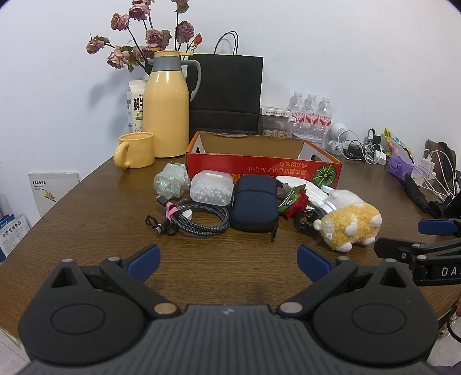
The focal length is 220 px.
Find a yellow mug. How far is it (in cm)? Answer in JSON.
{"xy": [135, 150], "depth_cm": 48.8}
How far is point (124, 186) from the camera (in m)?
0.42
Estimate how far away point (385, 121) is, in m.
0.81
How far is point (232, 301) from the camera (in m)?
0.20
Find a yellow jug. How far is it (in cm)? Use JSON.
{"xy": [165, 100], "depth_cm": 52.2}
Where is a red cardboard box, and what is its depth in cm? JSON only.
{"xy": [245, 148], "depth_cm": 62.4}
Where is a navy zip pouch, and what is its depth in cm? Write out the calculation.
Pixel: (255, 206)
Opposite edges: (232, 203), (277, 209)
Apparent size = sqrt((277 - 232)^2 + (209 - 203)^2) = 45 px
Physical size ≈ 7.0 cm
Depth = focal length * physical size / apparent size = 220 * 7.0 / 45 = 34.2 cm
